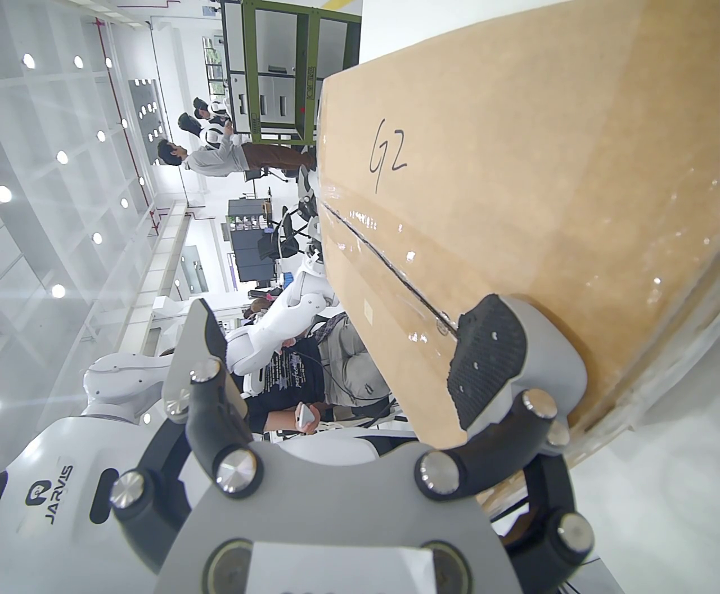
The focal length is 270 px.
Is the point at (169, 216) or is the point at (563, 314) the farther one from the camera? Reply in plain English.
I'd go with the point at (169, 216).
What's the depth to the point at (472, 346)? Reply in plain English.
The camera is 8.9cm from the point at (472, 346).
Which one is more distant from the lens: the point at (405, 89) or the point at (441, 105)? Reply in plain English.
That would be the point at (405, 89).
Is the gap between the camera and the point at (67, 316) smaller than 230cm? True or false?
false
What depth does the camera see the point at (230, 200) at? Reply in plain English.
Roughly 580.0cm from the viewpoint.
